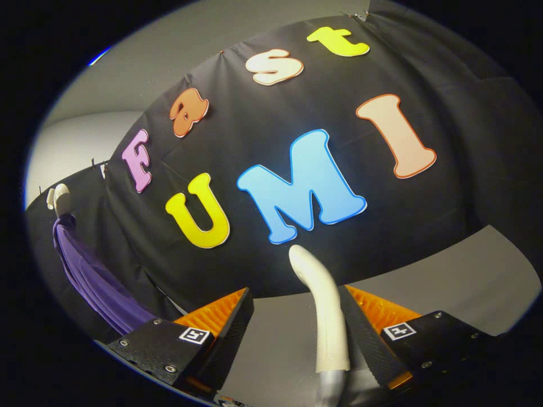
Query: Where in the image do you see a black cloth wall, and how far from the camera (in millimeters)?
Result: (435,215), 381 millimetres
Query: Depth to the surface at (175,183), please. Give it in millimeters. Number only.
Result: 721
